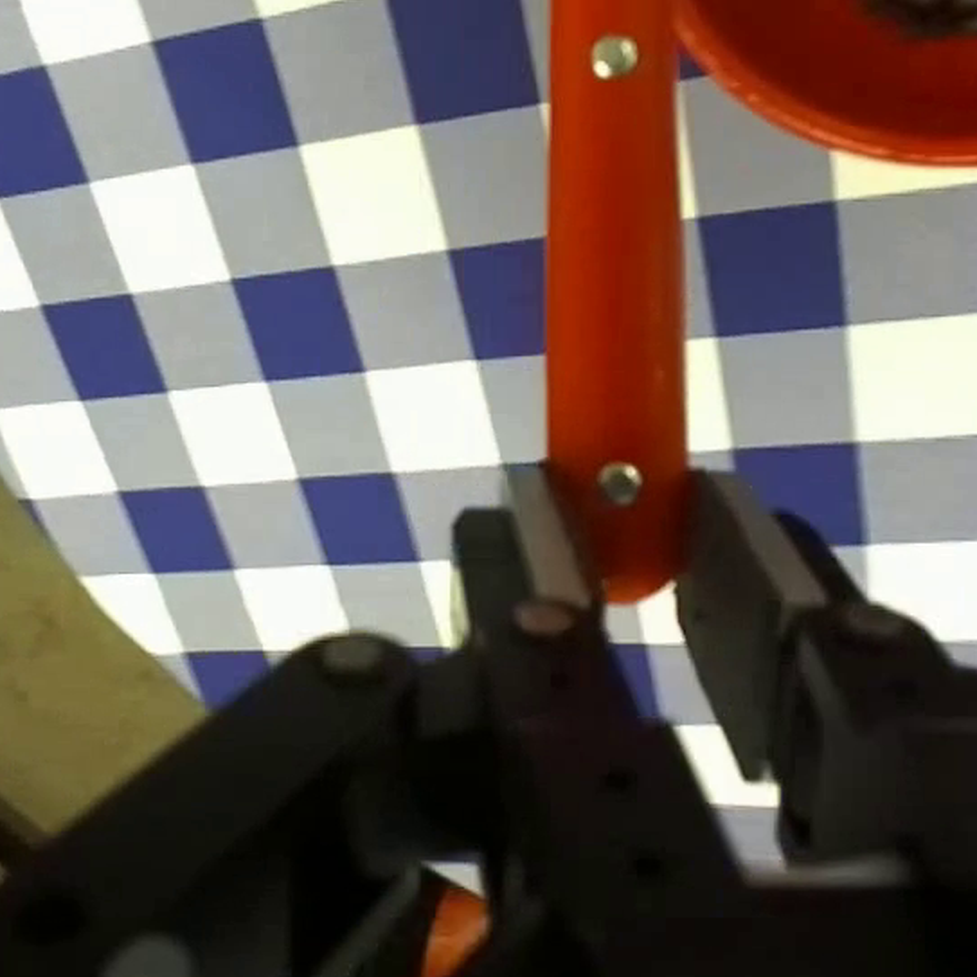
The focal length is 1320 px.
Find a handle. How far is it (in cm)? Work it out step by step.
Pixel: (614, 218)
Opposite edges: (547, 241), (680, 239)
Apparent size = sqrt((680 - 547)^2 + (241 - 239)^2) = 133 px
True size: about 1.7 cm
Distance = focal length * true size / apparent size = 1320 * 1.7 / 133 = 16.9 cm
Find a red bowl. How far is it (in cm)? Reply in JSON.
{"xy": [965, 101], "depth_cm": 33.5}
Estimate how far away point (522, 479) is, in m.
0.164
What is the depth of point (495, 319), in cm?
44.9
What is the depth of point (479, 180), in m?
0.423
